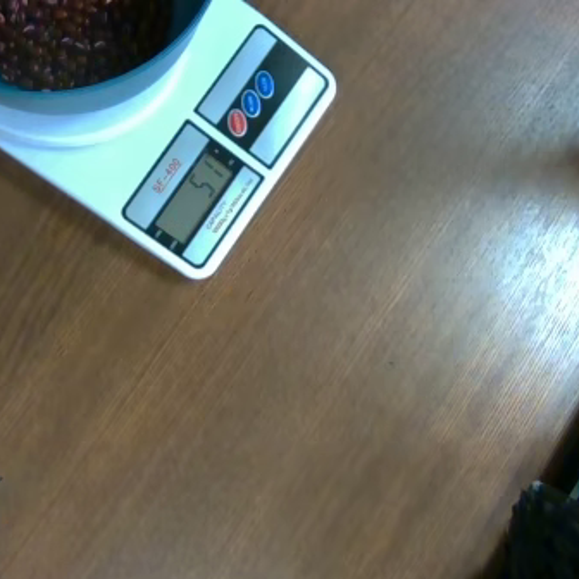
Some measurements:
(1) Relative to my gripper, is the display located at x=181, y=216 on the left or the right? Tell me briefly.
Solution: Left, that's it.
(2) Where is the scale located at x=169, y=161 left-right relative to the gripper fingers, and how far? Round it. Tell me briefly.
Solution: 0.05 m to the left, roughly.
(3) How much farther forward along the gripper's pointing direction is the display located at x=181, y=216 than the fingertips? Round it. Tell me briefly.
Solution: 0.24 m more.
